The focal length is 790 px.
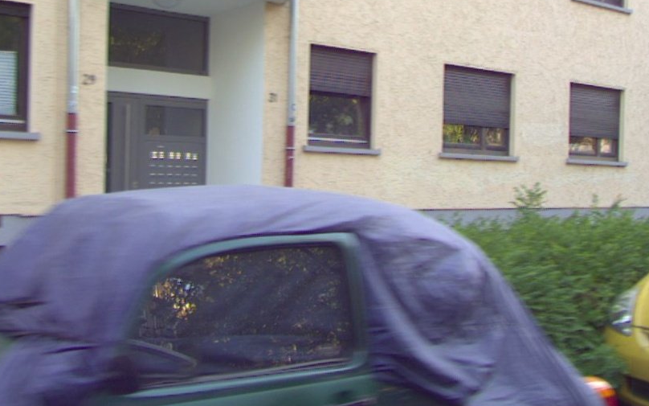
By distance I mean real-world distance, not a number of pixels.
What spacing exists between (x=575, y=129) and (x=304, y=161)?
630cm

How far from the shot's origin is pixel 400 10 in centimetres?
1150

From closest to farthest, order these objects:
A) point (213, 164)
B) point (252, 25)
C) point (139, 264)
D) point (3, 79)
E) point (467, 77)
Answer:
1. point (139, 264)
2. point (3, 79)
3. point (252, 25)
4. point (213, 164)
5. point (467, 77)

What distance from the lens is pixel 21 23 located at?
26.4 ft

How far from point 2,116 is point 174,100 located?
9.81 feet

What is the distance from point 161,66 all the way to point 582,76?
7912mm

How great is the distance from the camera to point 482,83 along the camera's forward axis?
42.4ft

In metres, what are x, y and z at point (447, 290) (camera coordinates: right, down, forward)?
(0.43, 0.29, 2.85)

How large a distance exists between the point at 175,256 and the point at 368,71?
9241 millimetres

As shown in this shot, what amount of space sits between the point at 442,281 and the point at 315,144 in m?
7.74

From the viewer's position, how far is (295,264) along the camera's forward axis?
252cm

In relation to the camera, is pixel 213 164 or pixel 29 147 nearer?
pixel 29 147

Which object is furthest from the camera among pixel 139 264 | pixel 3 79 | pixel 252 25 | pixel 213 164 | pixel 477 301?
pixel 213 164

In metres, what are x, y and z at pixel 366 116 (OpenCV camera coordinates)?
(0.58, -1.18, 11.23)

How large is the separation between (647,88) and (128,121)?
34.8ft

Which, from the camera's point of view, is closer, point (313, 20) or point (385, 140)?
point (313, 20)

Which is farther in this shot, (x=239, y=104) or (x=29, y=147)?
(x=239, y=104)

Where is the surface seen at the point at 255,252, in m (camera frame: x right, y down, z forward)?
(-0.21, 0.14, 2.43)

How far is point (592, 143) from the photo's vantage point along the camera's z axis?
1513 centimetres

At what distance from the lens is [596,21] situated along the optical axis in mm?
14700

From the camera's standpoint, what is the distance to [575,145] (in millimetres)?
14704

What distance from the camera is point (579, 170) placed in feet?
47.8

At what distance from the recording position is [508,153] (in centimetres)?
1315
